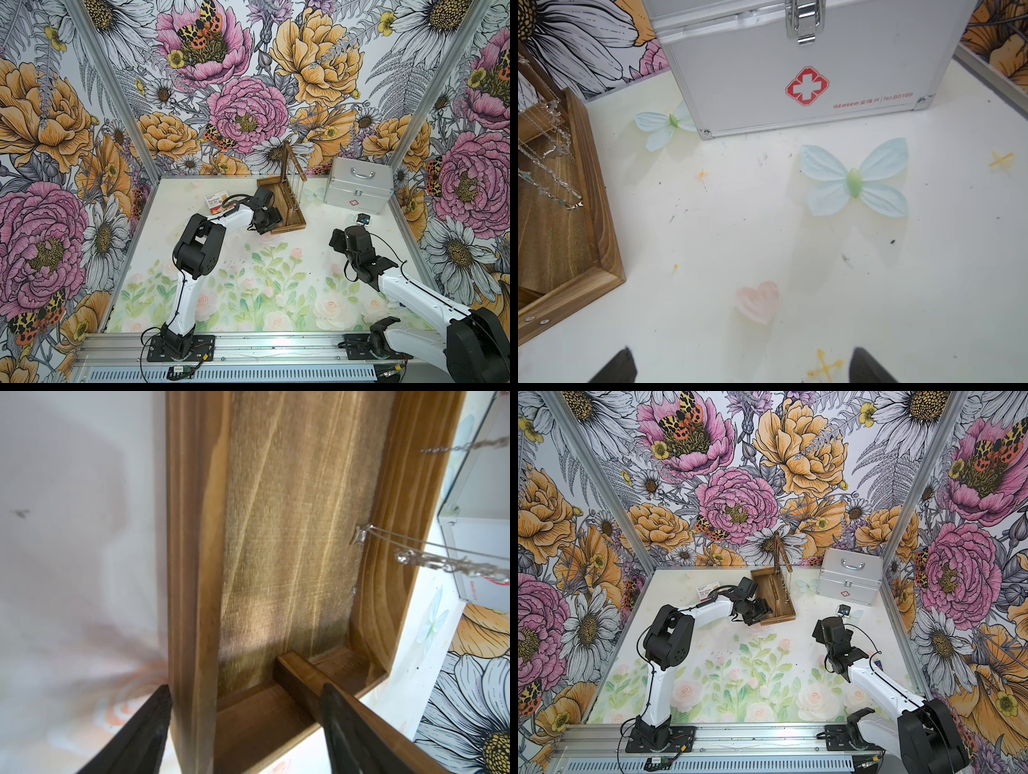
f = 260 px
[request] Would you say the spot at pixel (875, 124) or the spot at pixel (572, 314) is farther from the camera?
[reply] spot at pixel (875, 124)
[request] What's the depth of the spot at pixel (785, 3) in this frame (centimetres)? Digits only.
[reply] 21.1
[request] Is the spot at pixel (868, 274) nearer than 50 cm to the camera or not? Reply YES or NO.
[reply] YES
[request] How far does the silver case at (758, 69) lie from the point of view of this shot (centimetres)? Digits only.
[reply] 25.2
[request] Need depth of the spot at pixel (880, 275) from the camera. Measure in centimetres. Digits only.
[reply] 21.8
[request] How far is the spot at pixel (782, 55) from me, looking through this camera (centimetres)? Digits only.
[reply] 24.3
